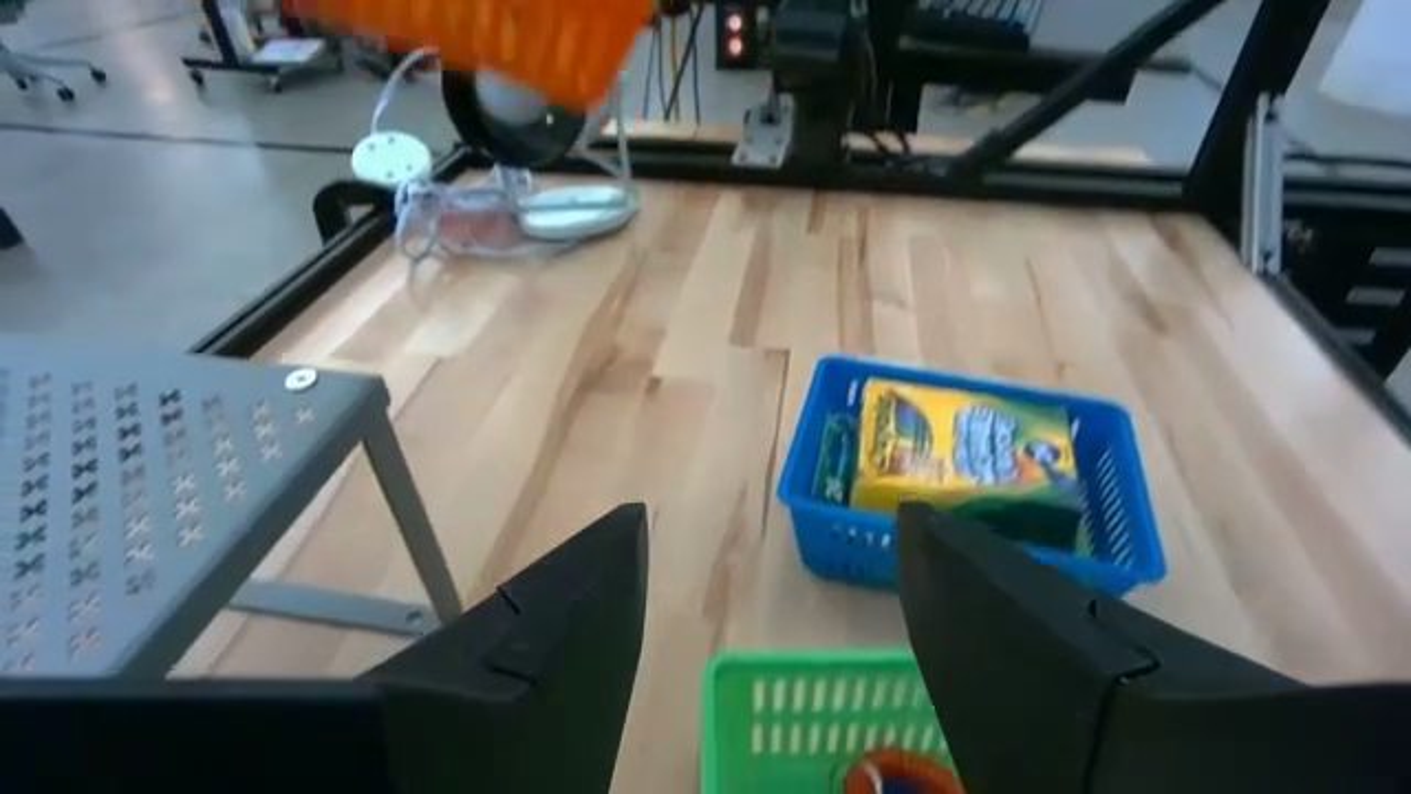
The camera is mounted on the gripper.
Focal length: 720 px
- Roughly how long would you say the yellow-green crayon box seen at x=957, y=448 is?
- About 9.5 centimetres.
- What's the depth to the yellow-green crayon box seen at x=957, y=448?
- About 33.3 centimetres.
